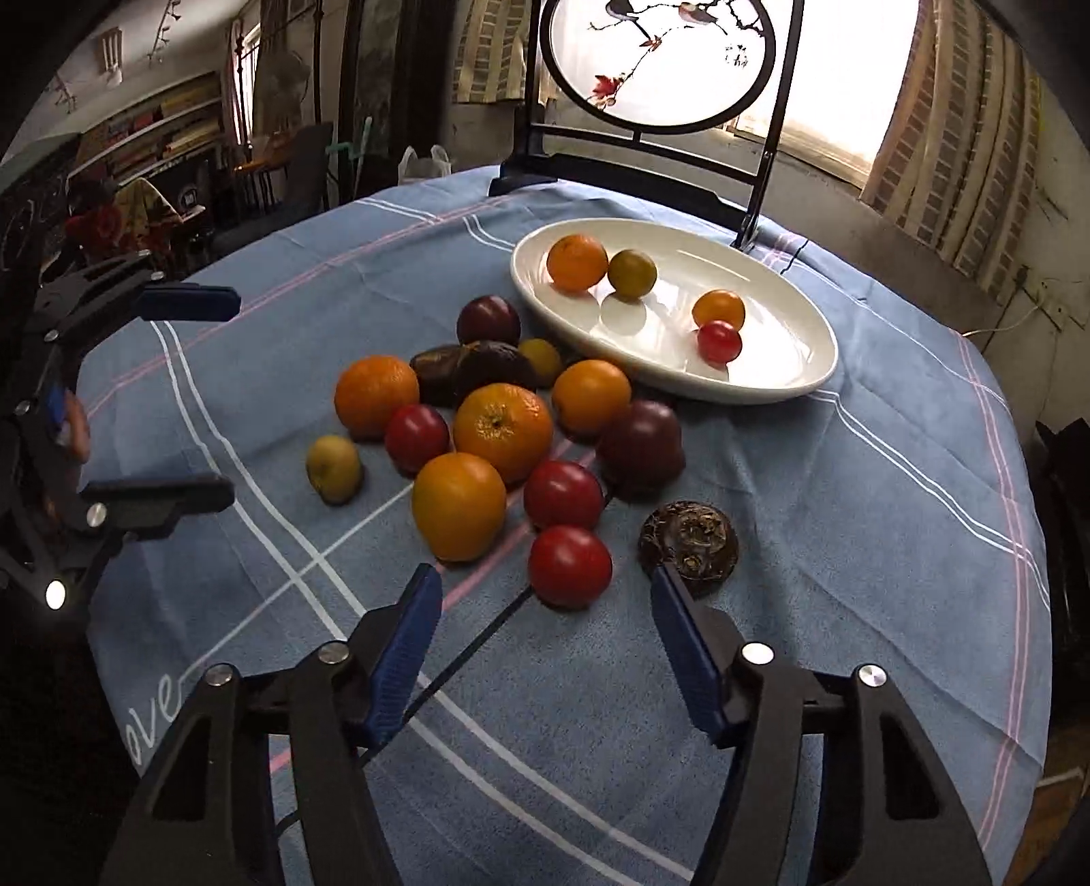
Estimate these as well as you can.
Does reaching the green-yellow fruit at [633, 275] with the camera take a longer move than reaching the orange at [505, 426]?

yes

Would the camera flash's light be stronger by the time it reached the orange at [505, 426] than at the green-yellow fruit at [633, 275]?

yes

